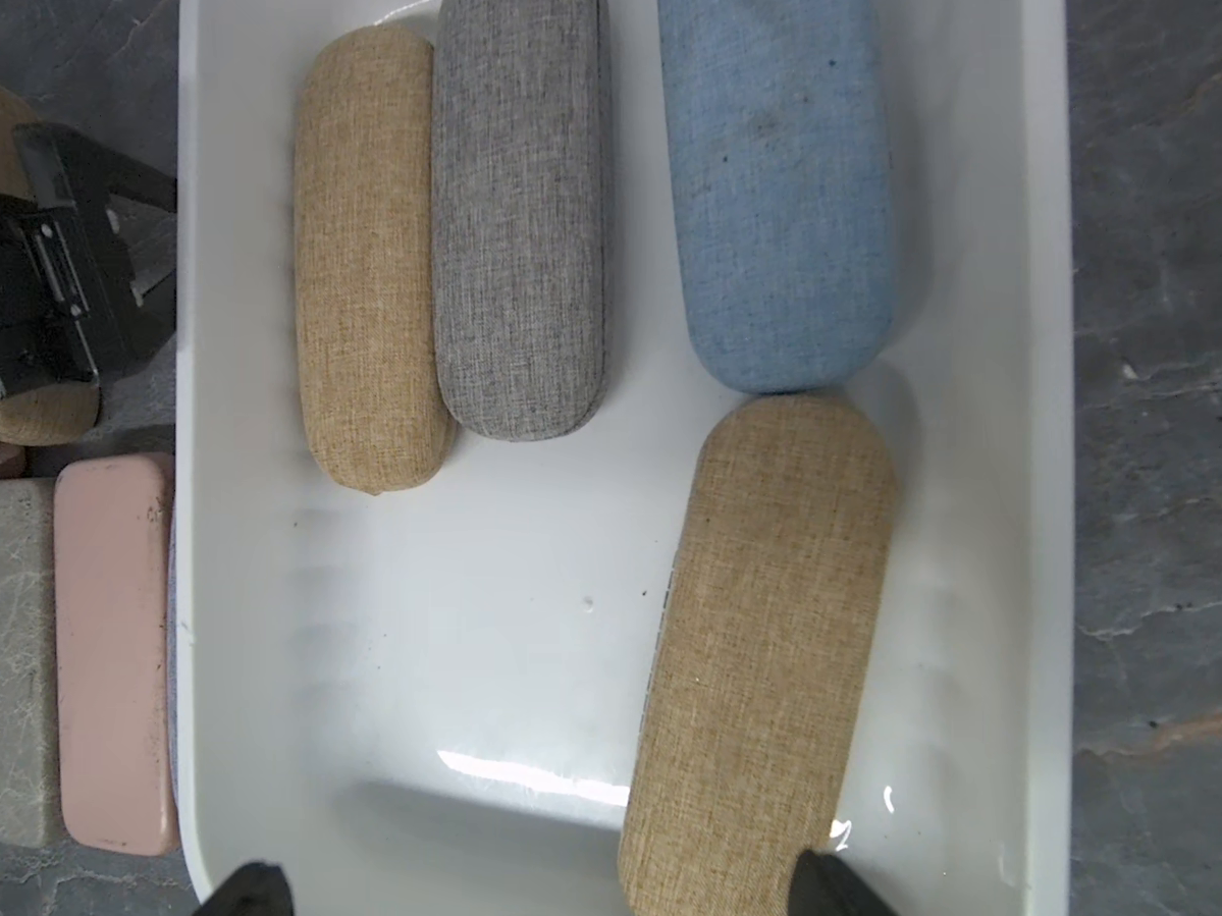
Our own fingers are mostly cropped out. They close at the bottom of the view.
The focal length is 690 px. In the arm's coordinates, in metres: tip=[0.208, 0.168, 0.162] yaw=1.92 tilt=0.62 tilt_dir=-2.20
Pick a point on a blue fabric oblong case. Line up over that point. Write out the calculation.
Blue fabric oblong case: pixel (774, 91)
Spot straight below the gripper: (688, 706)
Error right in the image ≈ 0.026 m
Error up in the image ≈ 0.164 m
Image right, in the arm's axes = (cos(yaw), sin(yaw)) = (cos(1.92), sin(1.92)) = (-0.342, 0.940)
Image up, in the arm's axes = (-sin(yaw), cos(yaw)) = (-0.940, -0.342)
Move = error right × image right + error up × image up = 0.026 × (-0.342, 0.940) + 0.164 × (-0.940, -0.342) = (-0.163, -0.032) m
Target = tip + move = (0.208, 0.168) + (-0.163, -0.032) = (0.045, 0.136) m
Distance to move = √((-0.163)² + (-0.032)²) = 0.166 m
Lined up to begin with (within 0.02 m)? 0.166 ≥ 0.02, so no
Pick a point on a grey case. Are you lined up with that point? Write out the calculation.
Grey case: pixel (522, 95)
Spot straight below the gripper: (688, 706)
Error right in the image ≈ -0.050 m
Error up in the image ≈ 0.178 m
Image right, in the arm's axes = (cos(yaw), sin(yaw)) = (cos(1.92), sin(1.92)) = (-0.342, 0.940)
Image up, in the arm's axes = (-sin(yaw), cos(yaw)) = (-0.940, -0.342)
Move = error right × image right + error up × image up = -0.050 × (-0.342, 0.940) + 0.178 × (-0.940, -0.342) = (-0.150, -0.108) m
Target = tip + move = (0.208, 0.168) + (-0.150, -0.108) = (0.058, 0.060) m
Distance to move = √((-0.150)² + (-0.108)²) = 0.185 m
Lined up (within 0.02 m)? 0.185 ≥ 0.02, so no
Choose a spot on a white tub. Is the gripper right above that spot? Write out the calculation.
White tub: pixel (420, 639)
Spot straight below the gripper: (688, 706)
Error right in the image ≈ -0.112 m
Error up in the image ≈ 0.008 m
Image right, in the arm's axes = (cos(yaw), sin(yaw)) = (cos(1.92), sin(1.92)) = (-0.342, 0.940)
Image up, in the arm's axes = (-sin(yaw), cos(yaw)) = (-0.940, -0.342)
Move = error right × image right + error up × image up = -0.112 × (-0.342, 0.940) + 0.008 × (-0.940, -0.342) = (0.031, -0.108) m
Target = tip + move = (0.208, 0.168) + (0.031, -0.108) = (0.239, 0.060) m
Distance to move = √(0.031² + (-0.108)²) = 0.112 m
Lined up (within 0.02 m)? 0.112 ≥ 0.02, so no
